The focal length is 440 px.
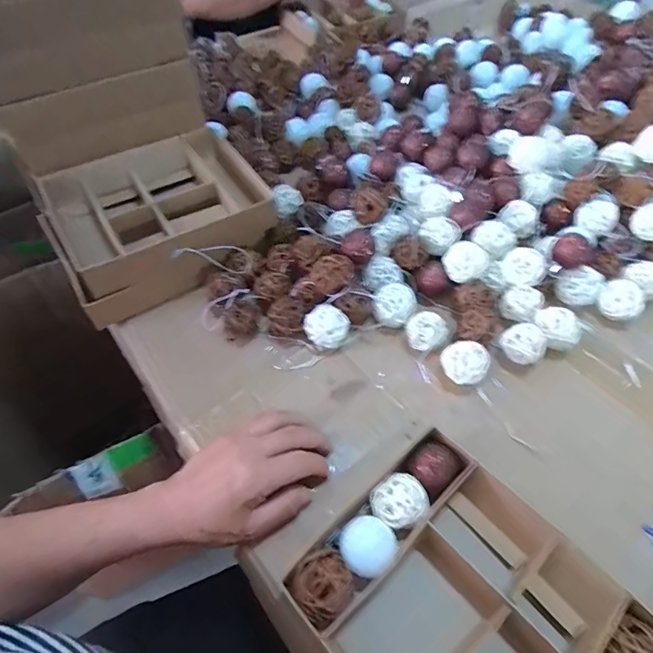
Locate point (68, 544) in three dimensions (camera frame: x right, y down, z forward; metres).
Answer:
(-0.183, 0.154, 0.314)

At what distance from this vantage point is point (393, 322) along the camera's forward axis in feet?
1.426

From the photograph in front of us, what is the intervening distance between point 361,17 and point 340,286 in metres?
0.639

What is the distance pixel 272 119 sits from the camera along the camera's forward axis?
23.57 inches

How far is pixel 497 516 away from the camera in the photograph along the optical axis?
32.5cm

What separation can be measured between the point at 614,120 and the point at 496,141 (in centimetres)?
13.8

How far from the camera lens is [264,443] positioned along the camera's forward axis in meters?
0.344

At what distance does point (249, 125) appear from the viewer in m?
0.601

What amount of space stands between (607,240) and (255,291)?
0.386 meters

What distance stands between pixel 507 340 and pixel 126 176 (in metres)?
0.470

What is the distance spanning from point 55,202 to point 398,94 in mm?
514

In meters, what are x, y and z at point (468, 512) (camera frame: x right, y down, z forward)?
(0.113, 0.148, 0.352)

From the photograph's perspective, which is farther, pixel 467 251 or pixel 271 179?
pixel 271 179

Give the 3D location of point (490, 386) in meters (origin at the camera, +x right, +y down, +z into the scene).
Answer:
(0.152, 0.055, 0.410)

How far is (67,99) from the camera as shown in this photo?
17.01 inches

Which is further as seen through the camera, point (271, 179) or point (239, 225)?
point (271, 179)

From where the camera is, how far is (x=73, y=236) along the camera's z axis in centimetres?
53.3

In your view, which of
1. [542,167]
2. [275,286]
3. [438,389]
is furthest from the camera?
[542,167]

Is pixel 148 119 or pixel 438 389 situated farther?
pixel 148 119

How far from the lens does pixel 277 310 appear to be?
431mm

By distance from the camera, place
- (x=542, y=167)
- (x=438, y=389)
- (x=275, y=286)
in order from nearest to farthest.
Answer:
(x=438, y=389) → (x=275, y=286) → (x=542, y=167)

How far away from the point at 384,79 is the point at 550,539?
2.161 feet

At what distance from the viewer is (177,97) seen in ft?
1.683
